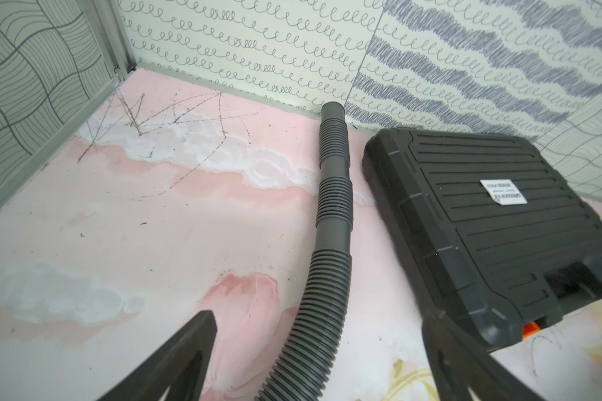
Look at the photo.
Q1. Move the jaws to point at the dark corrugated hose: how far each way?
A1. The offset is 1.7 centimetres to the left and 11.3 centimetres down.

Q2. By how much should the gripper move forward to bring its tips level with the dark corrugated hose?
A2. 3.5 centimetres along the approach axis.

